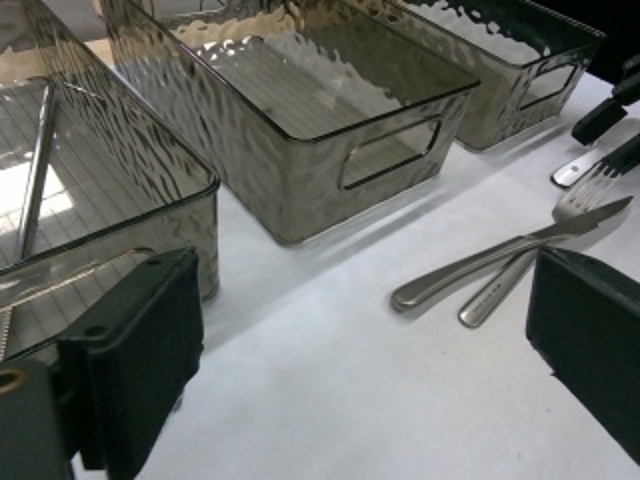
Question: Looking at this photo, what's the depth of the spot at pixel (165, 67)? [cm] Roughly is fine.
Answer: About 29cm

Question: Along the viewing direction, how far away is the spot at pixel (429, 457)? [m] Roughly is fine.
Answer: About 0.19m

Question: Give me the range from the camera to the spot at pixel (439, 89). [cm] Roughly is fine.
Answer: About 30cm

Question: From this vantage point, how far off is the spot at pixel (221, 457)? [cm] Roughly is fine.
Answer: About 18cm

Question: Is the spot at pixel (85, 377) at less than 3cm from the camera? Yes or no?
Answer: No

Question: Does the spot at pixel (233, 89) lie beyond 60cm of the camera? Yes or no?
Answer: No

